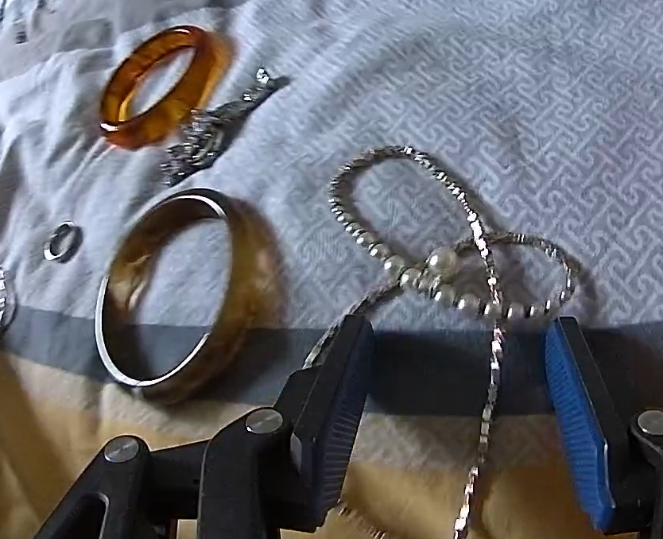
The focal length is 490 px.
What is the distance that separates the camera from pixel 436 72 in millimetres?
158

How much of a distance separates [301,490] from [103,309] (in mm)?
134

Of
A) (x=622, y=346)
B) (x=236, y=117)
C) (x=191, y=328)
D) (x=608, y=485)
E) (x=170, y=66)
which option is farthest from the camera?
(x=170, y=66)

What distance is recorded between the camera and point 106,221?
0.20m

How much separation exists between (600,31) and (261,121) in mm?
133

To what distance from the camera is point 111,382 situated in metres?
0.17

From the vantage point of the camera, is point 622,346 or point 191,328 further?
point 191,328

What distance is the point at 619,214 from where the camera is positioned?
11.4 cm

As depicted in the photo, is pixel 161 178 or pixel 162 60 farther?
pixel 162 60

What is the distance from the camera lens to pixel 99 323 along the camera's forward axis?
17.1cm

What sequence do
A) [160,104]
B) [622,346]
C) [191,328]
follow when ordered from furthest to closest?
[160,104] > [191,328] > [622,346]

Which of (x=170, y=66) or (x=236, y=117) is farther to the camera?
(x=170, y=66)

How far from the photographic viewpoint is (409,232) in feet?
0.45

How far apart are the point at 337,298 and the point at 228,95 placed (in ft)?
0.38

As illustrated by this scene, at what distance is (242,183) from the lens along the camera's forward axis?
17.4 cm

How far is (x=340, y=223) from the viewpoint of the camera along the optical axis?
0.485 ft

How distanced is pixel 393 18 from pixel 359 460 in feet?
0.54

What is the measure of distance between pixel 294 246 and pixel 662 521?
123mm

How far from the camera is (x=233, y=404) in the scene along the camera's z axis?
0.459 ft

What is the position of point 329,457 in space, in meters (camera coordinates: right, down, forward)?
(-0.002, 0.031, 0.079)

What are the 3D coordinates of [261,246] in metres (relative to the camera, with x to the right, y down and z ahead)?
(-0.023, -0.007, 0.156)

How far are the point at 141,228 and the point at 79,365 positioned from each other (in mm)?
60

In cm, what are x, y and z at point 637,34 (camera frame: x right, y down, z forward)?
(10.4, -8.2, 13.2)
